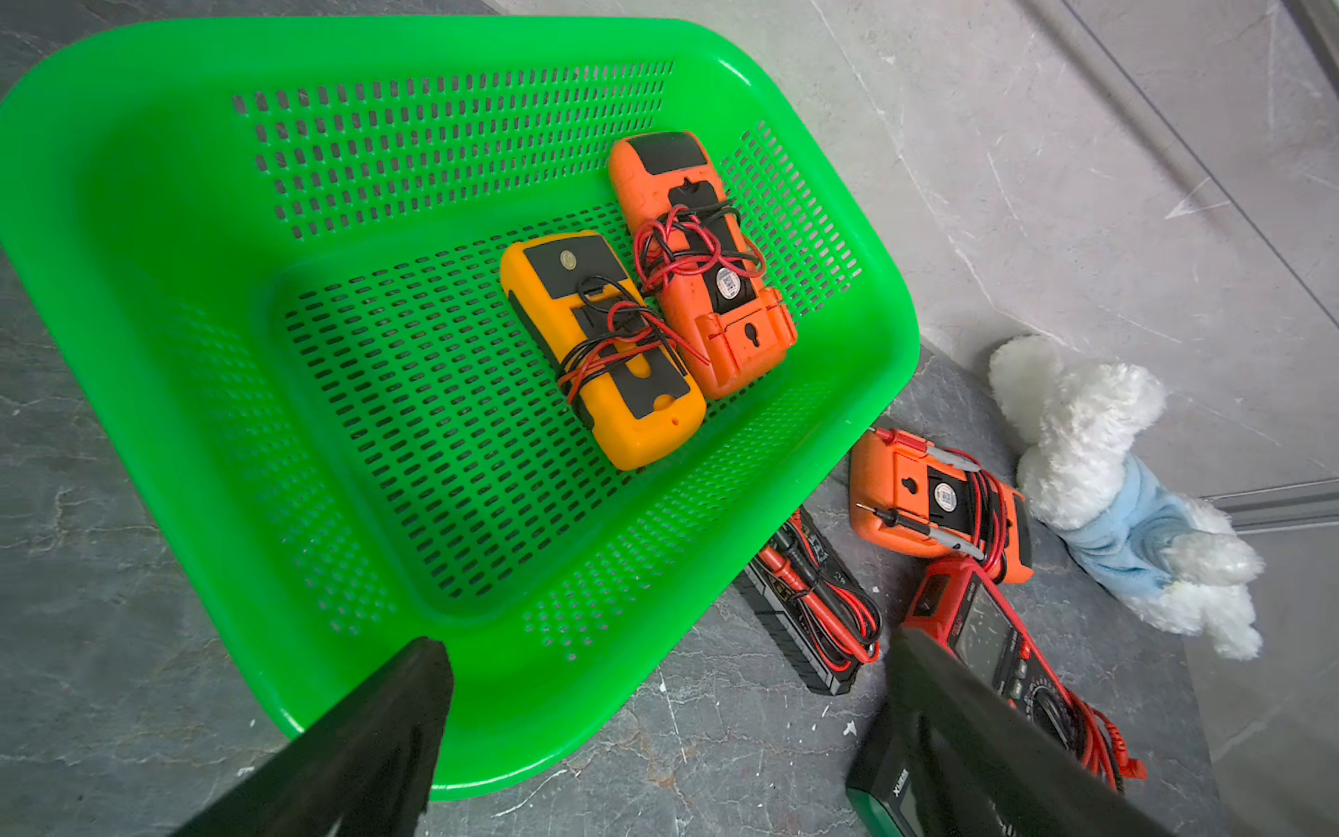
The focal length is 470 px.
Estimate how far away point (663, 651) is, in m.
0.166
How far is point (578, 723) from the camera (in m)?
0.146
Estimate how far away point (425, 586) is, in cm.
21.6
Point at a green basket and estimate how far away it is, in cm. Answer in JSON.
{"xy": [217, 290], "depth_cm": 19.9}
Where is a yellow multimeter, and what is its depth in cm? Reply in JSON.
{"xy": [602, 347], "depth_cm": 24.8}
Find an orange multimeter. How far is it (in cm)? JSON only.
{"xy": [699, 260], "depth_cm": 29.4}
